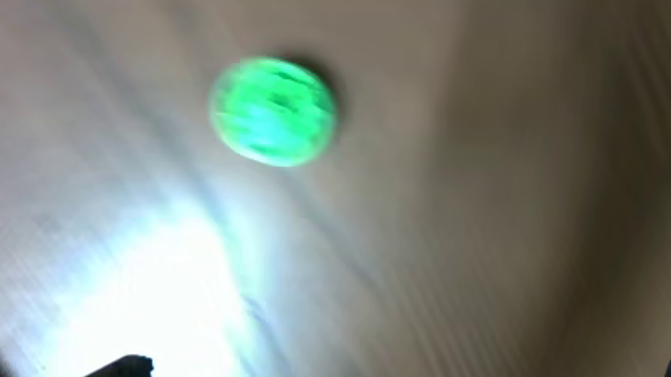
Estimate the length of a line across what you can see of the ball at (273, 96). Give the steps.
Actual size ≈ 5.4 cm
Opposite edges: (273, 57), (273, 165)
Size in pixels = 165 − 57 = 108 px
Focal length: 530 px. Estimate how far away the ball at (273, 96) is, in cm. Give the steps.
Distance from the camera = focal length × actual size ÷ size in pixels = 530 × 5.4 ÷ 108 = 26.5 cm
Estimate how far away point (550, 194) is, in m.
0.304
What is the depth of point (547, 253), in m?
0.308
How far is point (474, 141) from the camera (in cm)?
29.6
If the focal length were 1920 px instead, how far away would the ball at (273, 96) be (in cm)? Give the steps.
Distance from the camera = focal length × actual size ÷ size in pixels = 1920 × 5.4 ÷ 108 = 96.0 cm
